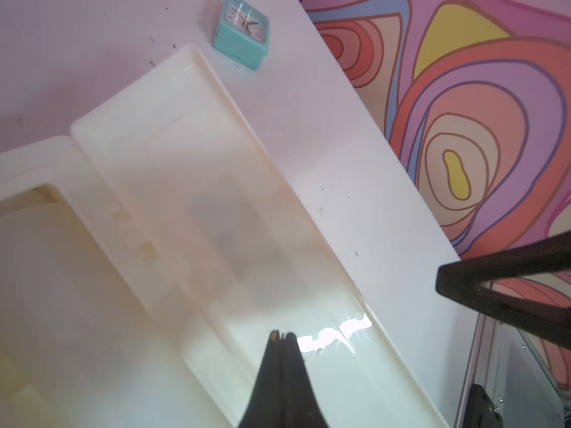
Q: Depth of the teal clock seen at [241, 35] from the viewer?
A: 10.4 inches.
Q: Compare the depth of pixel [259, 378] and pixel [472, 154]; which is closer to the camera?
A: Pixel [259, 378].
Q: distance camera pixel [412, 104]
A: 16.5 inches.
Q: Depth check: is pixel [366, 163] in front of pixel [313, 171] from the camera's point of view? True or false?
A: False.
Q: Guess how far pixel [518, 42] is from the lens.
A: 12.2 inches.
